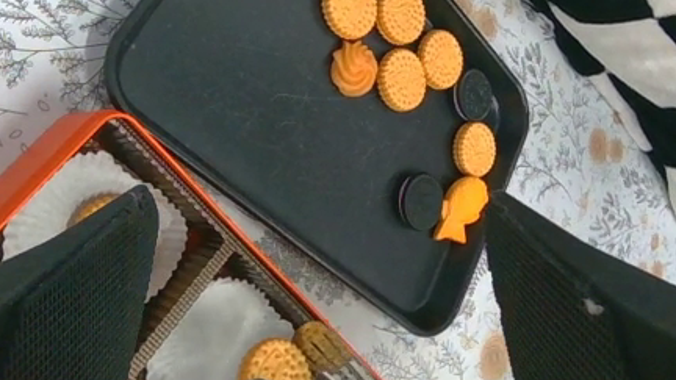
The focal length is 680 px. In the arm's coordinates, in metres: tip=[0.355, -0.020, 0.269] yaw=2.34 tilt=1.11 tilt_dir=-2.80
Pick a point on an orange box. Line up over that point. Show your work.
Orange box: at (36, 164)
Spot straight below the gripper: (38, 183)
Error right in the image: about 0.003 m
Error up in the image: about 0.008 m
Image right, in the arm's axes = (cos(yaw), sin(yaw)) = (cos(2.34), sin(2.34)) = (-0.696, 0.718)
Image up, in the arm's axes = (-sin(yaw), cos(yaw)) = (-0.718, -0.696)
Move = error right * image right + error up * image up = 0.003 * (-0.696, 0.718) + 0.008 * (-0.718, -0.696) = (-0.008, -0.003) m
Target = tip + move = (0.355, -0.020) + (-0.008, -0.003) = (0.347, -0.023) m
Length of the move = sqrt((-0.008)^2 + (-0.003)^2) = 0.009 m
Lined up already (within 0.02 m)? 0.009 < 0.02, so yes
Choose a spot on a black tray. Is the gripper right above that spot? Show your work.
Black tray: at (219, 50)
Spot straight below the gripper: (38, 183)
Error right in the image: about 0.125 m
Error up in the image: about 0.083 m
Image right, in the arm's axes = (cos(yaw), sin(yaw)) = (cos(2.34), sin(2.34)) = (-0.696, 0.718)
Image up, in the arm's axes = (-sin(yaw), cos(yaw)) = (-0.718, -0.696)
Move = error right * image right + error up * image up = 0.125 * (-0.696, 0.718) + 0.083 * (-0.718, -0.696) = (-0.147, 0.032) m
Target = tip + move = (0.355, -0.020) + (-0.147, 0.032) = (0.208, 0.012) m
Length of the move = sqrt((-0.147)^2 + 0.032^2) = 0.150 m
Lined up (within 0.02 m)? 0.150 >= 0.02, so no
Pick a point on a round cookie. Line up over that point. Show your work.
Round cookie: at (399, 82)
Spot straight below the gripper: (38, 183)
Error right in the image: about 0.277 m
Error up in the image: about 0.074 m
Image right, in the arm's axes = (cos(yaw), sin(yaw)) = (cos(2.34), sin(2.34)) = (-0.696, 0.718)
Image up, in the arm's axes = (-sin(yaw), cos(yaw)) = (-0.718, -0.696)
Move = error right * image right + error up * image up = 0.277 * (-0.696, 0.718) + 0.074 * (-0.718, -0.696) = (-0.246, 0.147) m
Target = tip + move = (0.355, -0.020) + (-0.246, 0.147) = (0.109, 0.127) m
Length of the move = sqrt((-0.246)^2 + 0.147^2) = 0.287 m
Lined up already (within 0.02 m)? 0.287 >= 0.02, so no
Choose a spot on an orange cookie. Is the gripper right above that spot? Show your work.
Orange cookie: at (349, 8)
Spot straight below the gripper: (38, 183)
Error right in the image: about 0.222 m
Error up in the image: about 0.123 m
Image right, in the arm's axes = (cos(yaw), sin(yaw)) = (cos(2.34), sin(2.34)) = (-0.696, 0.718)
Image up, in the arm's axes = (-sin(yaw), cos(yaw)) = (-0.718, -0.696)
Move = error right * image right + error up * image up = 0.222 * (-0.696, 0.718) + 0.123 * (-0.718, -0.696) = (-0.243, 0.074) m
Target = tip + move = (0.355, -0.020) + (-0.243, 0.074) = (0.112, 0.054) m
Length of the move = sqrt((-0.243)^2 + 0.074^2) = 0.254 m
Lined up (within 0.02 m)? 0.254 >= 0.02, so no
